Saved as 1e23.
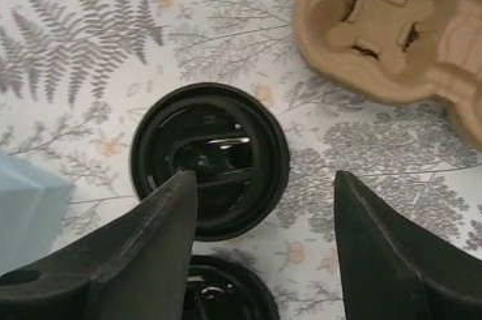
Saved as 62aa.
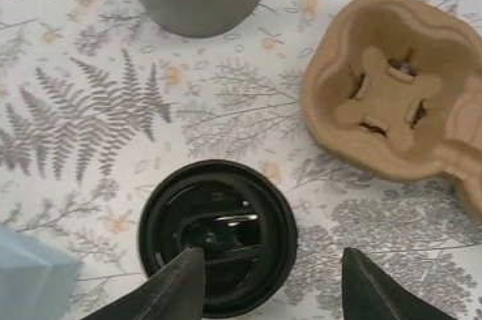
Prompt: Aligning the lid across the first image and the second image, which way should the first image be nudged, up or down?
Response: Down.

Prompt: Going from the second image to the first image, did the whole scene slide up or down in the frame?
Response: Up.

